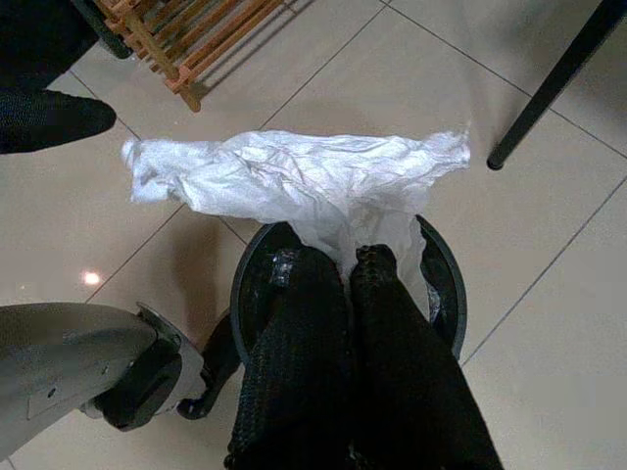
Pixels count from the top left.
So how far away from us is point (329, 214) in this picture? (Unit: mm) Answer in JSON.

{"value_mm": 92}

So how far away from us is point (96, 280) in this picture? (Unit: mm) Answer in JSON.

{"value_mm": 737}

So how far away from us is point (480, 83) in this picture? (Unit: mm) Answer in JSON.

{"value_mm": 726}

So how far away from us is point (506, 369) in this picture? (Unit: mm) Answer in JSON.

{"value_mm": 607}

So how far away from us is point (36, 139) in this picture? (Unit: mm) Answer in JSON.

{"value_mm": 157}

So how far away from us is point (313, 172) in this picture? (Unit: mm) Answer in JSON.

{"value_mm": 102}

